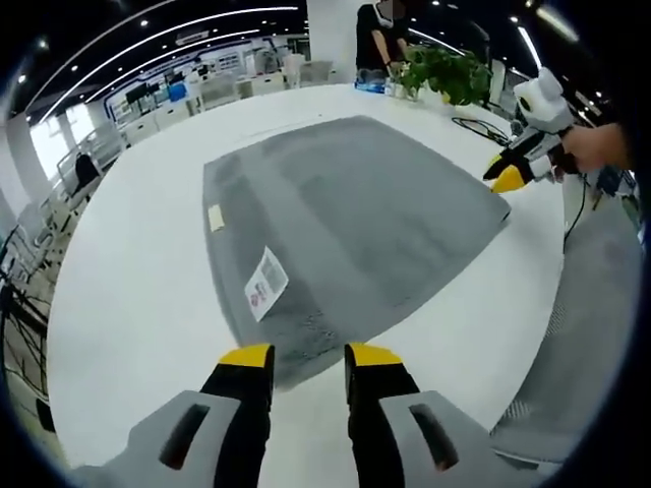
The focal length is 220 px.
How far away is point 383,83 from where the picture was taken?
72.3 centimetres

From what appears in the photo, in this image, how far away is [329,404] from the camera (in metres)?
0.111

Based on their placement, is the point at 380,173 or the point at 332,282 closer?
the point at 332,282

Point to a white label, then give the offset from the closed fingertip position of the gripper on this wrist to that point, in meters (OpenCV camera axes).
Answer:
[267, 285], offset (-0.033, -0.024, 0.021)

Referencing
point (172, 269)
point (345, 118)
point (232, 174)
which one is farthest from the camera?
point (345, 118)

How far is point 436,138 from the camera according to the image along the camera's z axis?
1.279 feet

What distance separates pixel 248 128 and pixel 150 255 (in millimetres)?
384

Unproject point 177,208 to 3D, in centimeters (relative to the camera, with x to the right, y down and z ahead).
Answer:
(-19.2, -5.2, 24.8)

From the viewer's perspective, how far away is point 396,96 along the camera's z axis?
0.717m

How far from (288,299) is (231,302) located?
1.85 inches

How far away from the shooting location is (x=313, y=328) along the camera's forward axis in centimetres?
14.6

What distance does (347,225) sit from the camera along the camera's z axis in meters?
0.211

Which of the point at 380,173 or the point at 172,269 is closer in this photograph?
the point at 172,269

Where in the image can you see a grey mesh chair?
[600,305]

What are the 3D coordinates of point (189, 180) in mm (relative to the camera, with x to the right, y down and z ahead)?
(-210, -109, 297)

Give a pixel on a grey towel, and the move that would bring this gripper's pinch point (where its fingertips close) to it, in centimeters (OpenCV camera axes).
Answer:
(356,214), offset (4.3, -8.5, 9.6)

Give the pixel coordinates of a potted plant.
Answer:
[448,71]

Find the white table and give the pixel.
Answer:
[131, 305]

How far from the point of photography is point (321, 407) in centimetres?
11.0

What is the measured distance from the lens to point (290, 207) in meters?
0.231

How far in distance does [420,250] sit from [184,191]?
1.065 feet

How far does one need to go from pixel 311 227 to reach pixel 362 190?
0.084m
